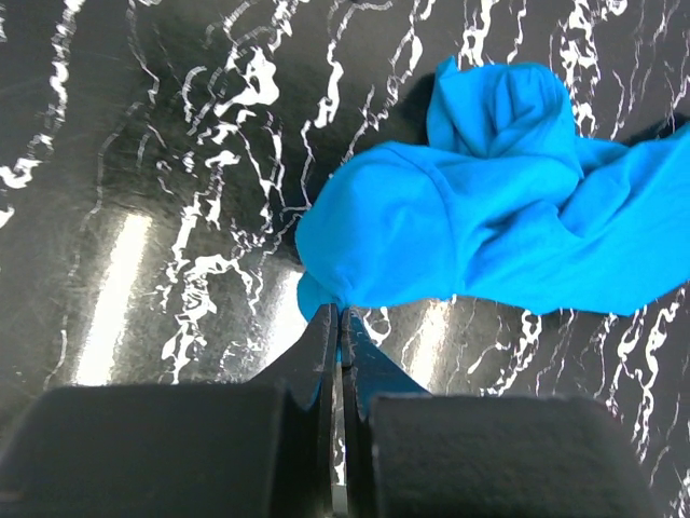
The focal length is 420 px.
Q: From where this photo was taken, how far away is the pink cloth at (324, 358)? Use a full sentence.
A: The camera can't see the pink cloth from here.
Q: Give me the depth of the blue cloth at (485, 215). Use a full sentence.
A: Looking through the camera, the blue cloth at (485, 215) is about 287mm away.
